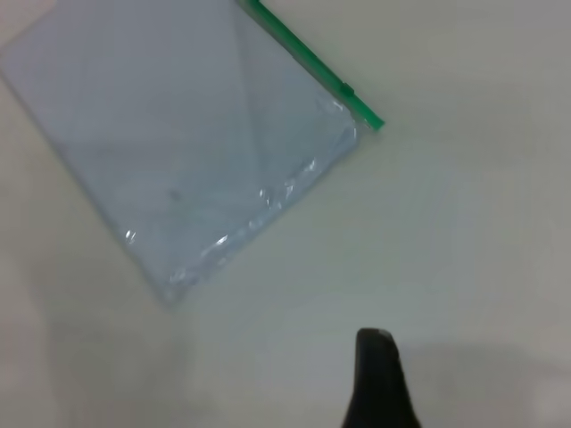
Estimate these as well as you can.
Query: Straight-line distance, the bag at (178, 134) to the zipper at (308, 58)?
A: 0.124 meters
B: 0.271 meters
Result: A
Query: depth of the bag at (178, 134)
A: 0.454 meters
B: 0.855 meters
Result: A
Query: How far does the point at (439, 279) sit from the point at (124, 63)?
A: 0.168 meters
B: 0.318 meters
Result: B
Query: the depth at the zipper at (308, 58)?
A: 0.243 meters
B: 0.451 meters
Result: B
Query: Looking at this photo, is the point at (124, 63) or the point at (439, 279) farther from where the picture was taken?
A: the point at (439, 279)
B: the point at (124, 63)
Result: B
